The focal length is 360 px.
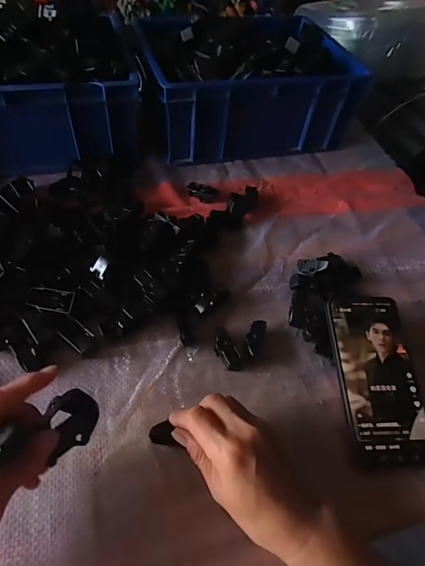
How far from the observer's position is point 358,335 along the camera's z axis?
365 millimetres

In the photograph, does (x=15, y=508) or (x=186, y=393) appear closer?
(x=15, y=508)

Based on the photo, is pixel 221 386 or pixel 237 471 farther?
pixel 221 386

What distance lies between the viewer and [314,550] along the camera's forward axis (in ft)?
0.792

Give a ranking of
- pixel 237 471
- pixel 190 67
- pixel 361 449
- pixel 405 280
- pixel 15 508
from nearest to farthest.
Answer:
pixel 237 471 < pixel 15 508 < pixel 361 449 < pixel 405 280 < pixel 190 67

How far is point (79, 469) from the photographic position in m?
0.301

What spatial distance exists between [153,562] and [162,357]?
167mm

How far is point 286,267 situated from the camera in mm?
458

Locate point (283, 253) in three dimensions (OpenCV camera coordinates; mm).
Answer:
(94, -38, 471)

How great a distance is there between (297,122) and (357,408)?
44.2 cm

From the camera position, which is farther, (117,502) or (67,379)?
(67,379)

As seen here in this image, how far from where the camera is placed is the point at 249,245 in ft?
1.548

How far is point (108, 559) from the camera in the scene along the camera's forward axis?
0.871ft

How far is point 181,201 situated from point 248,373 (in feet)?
0.882

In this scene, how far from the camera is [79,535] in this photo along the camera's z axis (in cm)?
27.3

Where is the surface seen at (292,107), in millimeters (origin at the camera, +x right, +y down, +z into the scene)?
(123, -269, 549)

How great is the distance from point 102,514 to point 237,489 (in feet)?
0.383

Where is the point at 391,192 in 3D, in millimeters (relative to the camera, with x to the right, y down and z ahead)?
(281, -142, 563)

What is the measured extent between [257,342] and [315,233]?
0.203m

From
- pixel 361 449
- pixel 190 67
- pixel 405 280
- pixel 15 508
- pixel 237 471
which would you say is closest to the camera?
pixel 237 471

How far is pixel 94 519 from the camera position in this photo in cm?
28.0

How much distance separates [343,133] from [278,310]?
395mm

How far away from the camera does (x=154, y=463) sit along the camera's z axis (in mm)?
308
